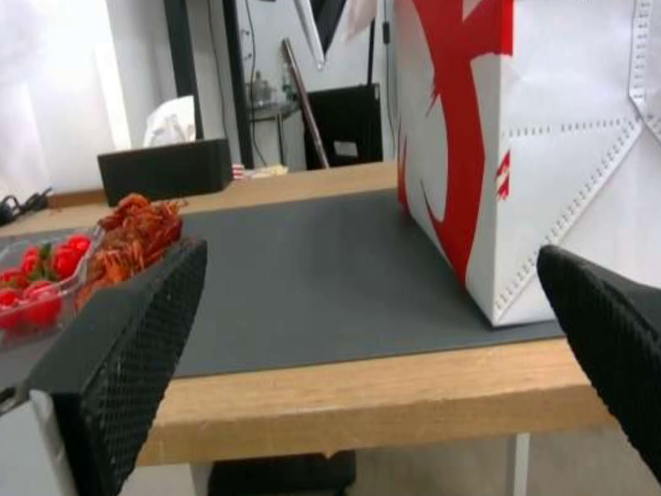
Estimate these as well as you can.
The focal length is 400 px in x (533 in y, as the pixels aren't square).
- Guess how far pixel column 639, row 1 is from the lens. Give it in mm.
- It's about 227 millimeters away.
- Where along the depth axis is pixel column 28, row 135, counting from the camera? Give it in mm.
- 873 millimeters or so.
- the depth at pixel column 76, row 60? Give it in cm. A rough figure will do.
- 79 centimeters, roughly.
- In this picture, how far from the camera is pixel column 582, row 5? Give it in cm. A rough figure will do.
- It's about 22 centimeters away.
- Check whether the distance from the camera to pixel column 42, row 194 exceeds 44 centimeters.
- Yep
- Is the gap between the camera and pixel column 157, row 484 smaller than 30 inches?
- Nope
